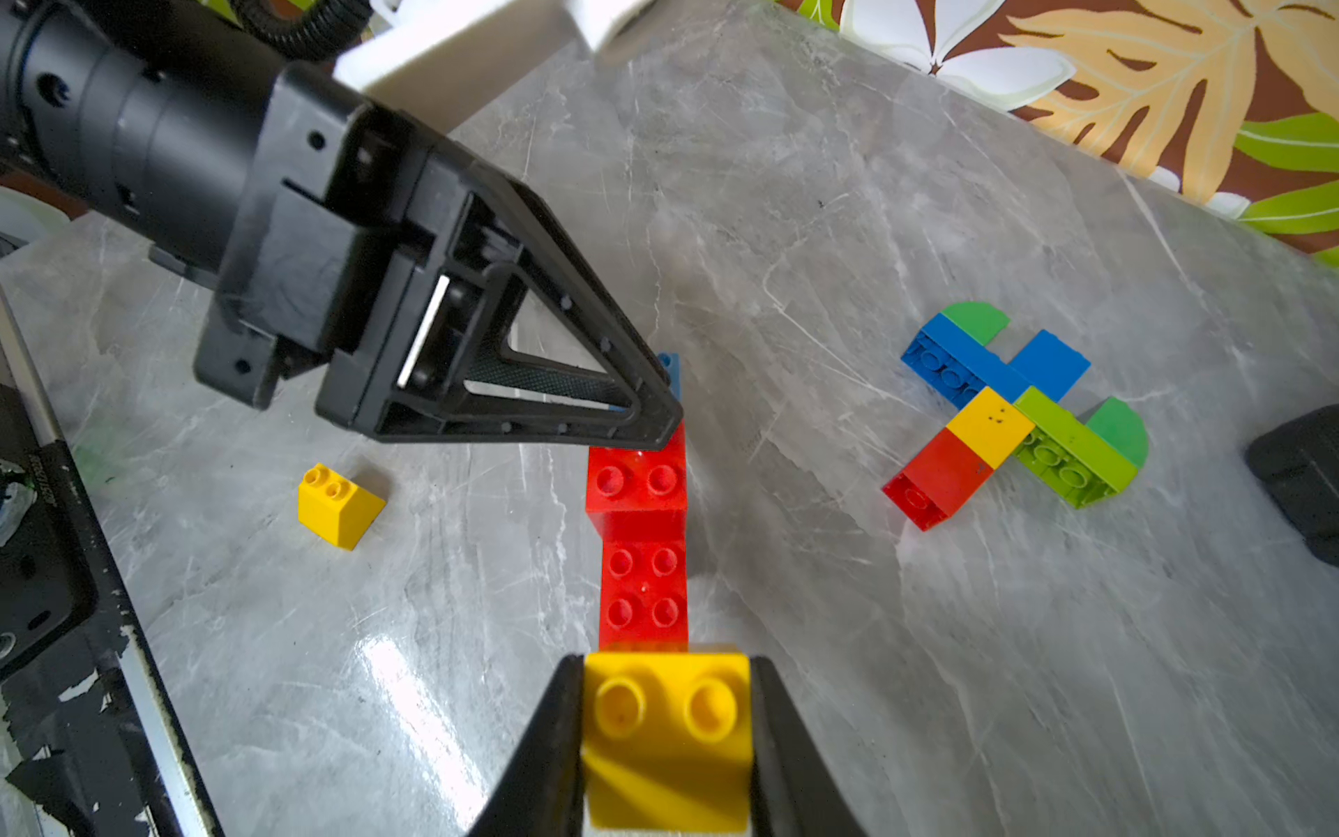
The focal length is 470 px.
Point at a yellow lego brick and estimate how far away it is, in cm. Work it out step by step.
Pixel: (337, 507)
Edge pixels: (318, 535), (350, 481)
Apparent size = √((350 − 318)² + (535 − 481)²) = 63 px
Real size ≈ 3.6 cm
Distance from the camera = focal length × real size ÷ apparent size = 470 × 3.6 ÷ 63 = 26.9 cm
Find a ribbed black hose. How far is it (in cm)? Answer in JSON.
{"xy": [318, 36], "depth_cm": 12.4}
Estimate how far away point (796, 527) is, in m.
0.27
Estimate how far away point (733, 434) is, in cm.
30.1
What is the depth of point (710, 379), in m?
0.32
